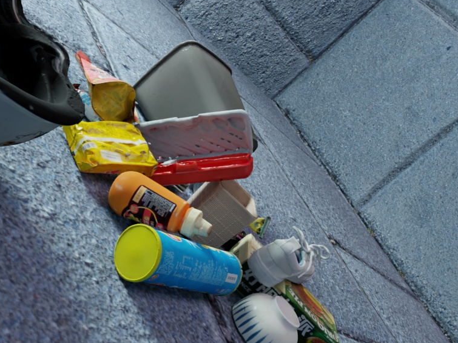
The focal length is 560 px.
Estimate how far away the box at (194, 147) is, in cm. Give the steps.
Edges: (151, 151), (254, 139)
Real size across the line of sight ≈ 16.6 cm
Apparent size = √((254 − 151)² + (151 − 139)²) = 104 px
Distance from the camera = focal length × real size / apparent size = 560 × 16.6 / 104 = 89.4 cm
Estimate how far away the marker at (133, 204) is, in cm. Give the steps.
Edges: (140, 185), (140, 222)
Real size across the line of sight ≈ 5.5 cm
Apparent size = 222 − 185 = 37 px
Distance from the camera = focal length × real size / apparent size = 560 × 5.5 / 37 = 83.2 cm
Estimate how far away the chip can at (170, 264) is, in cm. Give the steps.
Edges: (114, 251), (241, 270)
Real size across the line of sight ≈ 17.6 cm
Apparent size = √((241 − 114)² + (270 − 251)²) = 128 px
Distance from the camera = focal length × real size / apparent size = 560 × 17.6 / 128 = 77.0 cm
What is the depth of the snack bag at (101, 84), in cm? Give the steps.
Edges: (79, 50), (102, 120)
Real size across the line of sight ≈ 12.9 cm
Apparent size = √((102 − 79)² + (120 − 50)²) = 74 px
Distance from the camera = focal length × real size / apparent size = 560 × 12.9 / 74 = 97.6 cm
